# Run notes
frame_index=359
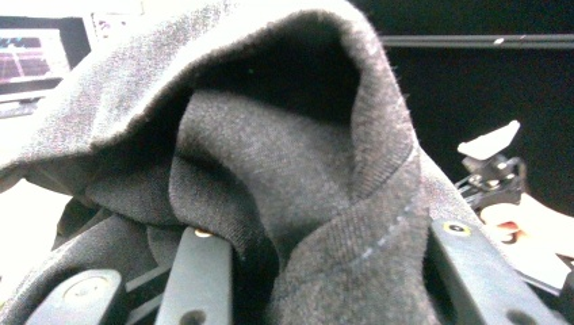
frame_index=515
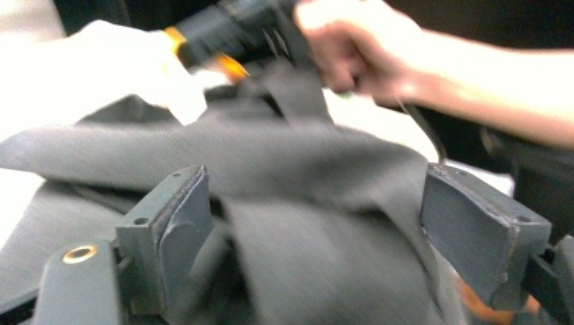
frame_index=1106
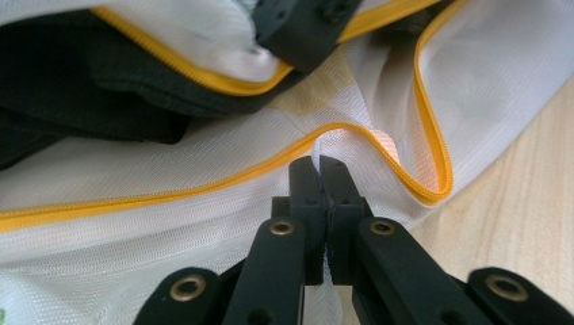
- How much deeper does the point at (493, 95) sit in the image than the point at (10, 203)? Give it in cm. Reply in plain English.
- Close to 6.0 centimeters.
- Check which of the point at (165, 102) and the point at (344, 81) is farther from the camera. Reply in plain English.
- I'd go with the point at (344, 81).
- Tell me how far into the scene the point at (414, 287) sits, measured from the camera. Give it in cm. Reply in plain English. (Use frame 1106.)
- Close to 5.3 centimeters.
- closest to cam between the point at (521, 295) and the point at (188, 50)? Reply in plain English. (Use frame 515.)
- Closer: the point at (521, 295)
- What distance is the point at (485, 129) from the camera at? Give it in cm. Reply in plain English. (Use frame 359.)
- About 96.7 centimeters from the camera.
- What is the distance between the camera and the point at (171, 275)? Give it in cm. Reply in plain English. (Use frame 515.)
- Its depth is about 6.9 centimeters.
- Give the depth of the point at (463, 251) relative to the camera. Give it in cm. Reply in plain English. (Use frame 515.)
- 7.7 centimeters, roughly.
